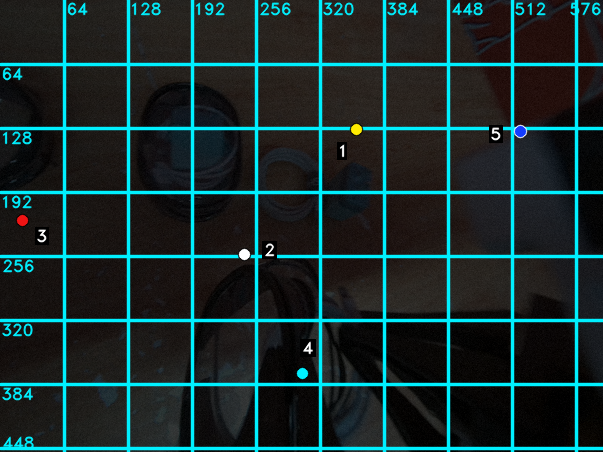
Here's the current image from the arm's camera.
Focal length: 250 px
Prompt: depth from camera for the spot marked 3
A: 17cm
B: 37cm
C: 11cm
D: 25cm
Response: A

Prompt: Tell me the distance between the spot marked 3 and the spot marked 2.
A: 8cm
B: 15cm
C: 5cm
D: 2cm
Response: B

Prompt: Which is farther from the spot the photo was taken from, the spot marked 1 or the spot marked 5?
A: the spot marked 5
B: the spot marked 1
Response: B

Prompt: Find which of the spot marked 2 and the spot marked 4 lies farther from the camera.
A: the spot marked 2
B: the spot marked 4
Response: A

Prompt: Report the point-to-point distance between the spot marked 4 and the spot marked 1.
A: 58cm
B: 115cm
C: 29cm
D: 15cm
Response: C

